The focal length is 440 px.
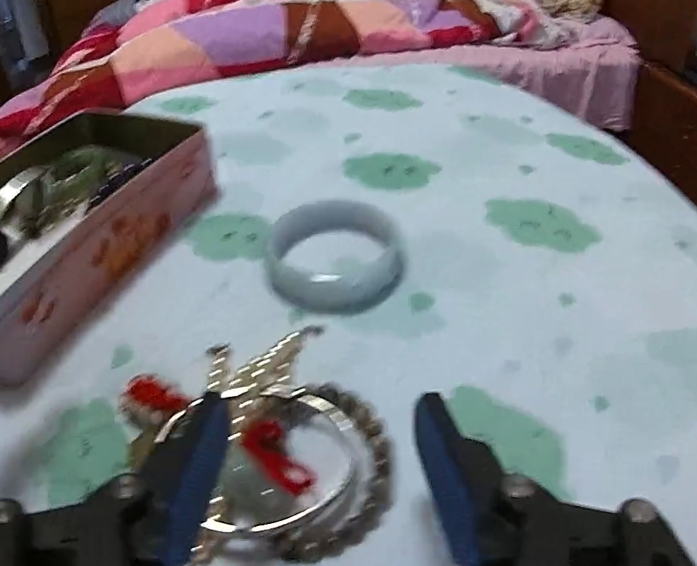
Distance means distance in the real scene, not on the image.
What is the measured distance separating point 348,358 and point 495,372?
63 mm

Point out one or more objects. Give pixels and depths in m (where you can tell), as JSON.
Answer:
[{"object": "round table", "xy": [544, 305], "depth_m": 0.200}, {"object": "pale jade bangle", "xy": [333, 258]}]

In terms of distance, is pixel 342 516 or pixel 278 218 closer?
pixel 342 516

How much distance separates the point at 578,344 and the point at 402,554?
0.12 m

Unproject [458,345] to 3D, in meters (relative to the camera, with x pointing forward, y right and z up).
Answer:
(0.186, 0.048, -0.027)

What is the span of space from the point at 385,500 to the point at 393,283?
0.354ft

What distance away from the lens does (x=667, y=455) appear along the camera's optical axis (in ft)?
0.43

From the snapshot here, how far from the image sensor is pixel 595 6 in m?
1.18

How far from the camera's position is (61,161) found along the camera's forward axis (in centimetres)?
29.2

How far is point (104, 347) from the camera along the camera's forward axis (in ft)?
0.62

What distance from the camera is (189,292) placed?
0.705 feet

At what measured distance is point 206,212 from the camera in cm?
26.6

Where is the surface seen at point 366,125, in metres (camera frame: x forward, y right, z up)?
(0.337, 0.016, 0.127)

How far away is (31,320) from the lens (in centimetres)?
16.8

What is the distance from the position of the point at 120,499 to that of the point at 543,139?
0.35m

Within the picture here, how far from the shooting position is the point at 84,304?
0.20 m

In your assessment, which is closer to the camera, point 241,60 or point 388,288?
point 388,288

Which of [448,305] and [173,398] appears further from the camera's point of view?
[448,305]
